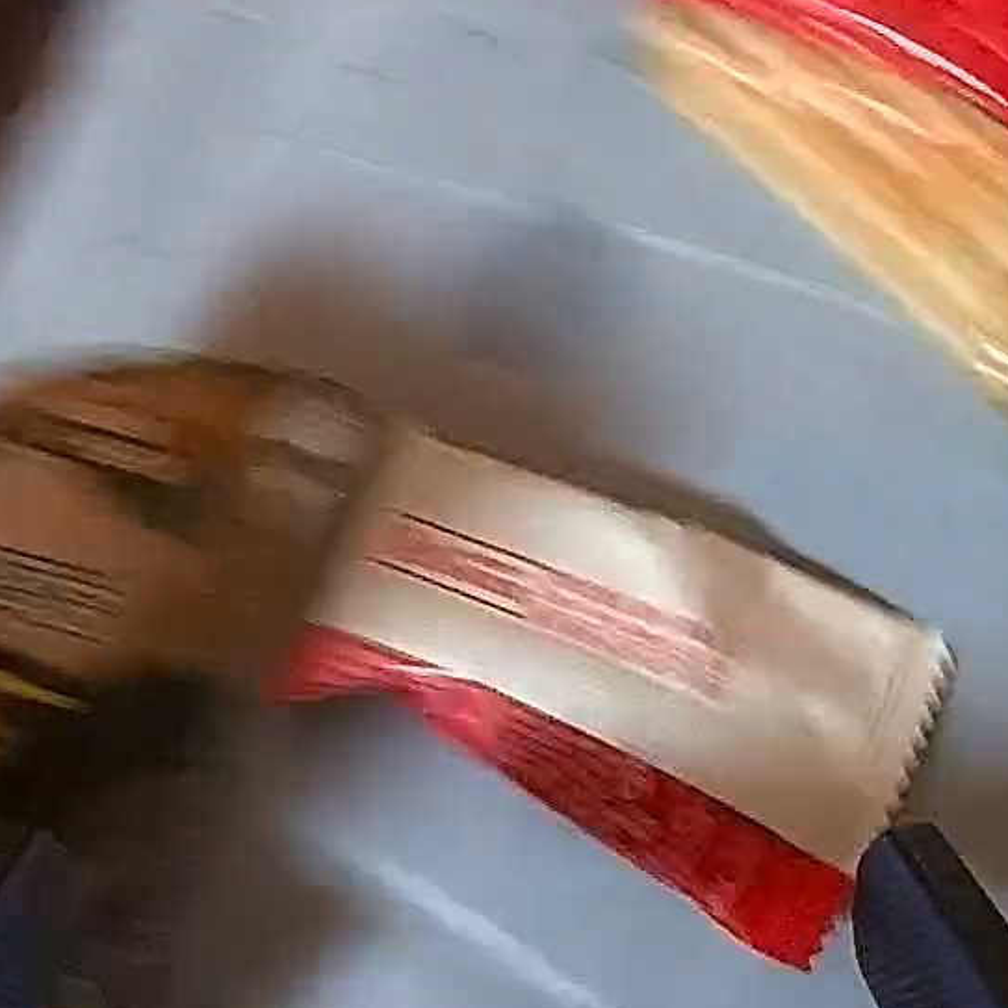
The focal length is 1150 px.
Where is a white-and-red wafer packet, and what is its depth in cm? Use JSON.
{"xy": [721, 710], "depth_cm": 14.1}
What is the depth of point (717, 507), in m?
0.156
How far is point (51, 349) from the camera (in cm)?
23.1
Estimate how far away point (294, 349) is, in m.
0.200
